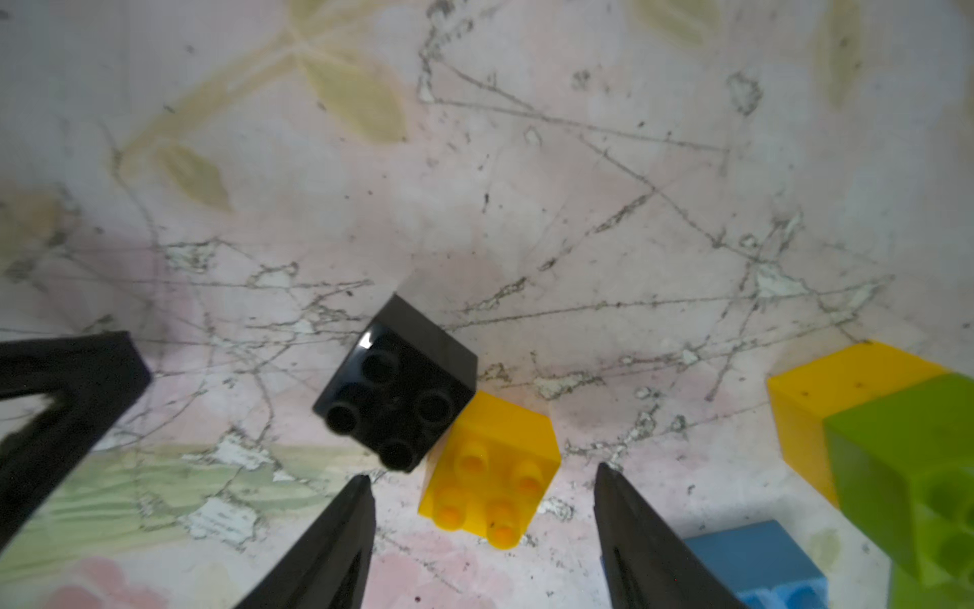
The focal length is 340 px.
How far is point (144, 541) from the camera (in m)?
0.126
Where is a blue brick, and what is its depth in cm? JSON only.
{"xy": [752, 556], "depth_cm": 11.2}
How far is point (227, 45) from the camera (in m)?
0.084
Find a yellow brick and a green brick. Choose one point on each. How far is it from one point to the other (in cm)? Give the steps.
Yellow brick: pixel (498, 462), depth ≈ 9.1 cm
Green brick: pixel (884, 466), depth ≈ 7.5 cm
Difference across the image ≈ 8.4 cm
Depth difference = 9.1 - 7.5 = 1.6 cm
Total distance = √(difference across the image² + depth difference²) = √(8.4² + 1.6²) = 8.6 cm
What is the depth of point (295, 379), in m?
0.108
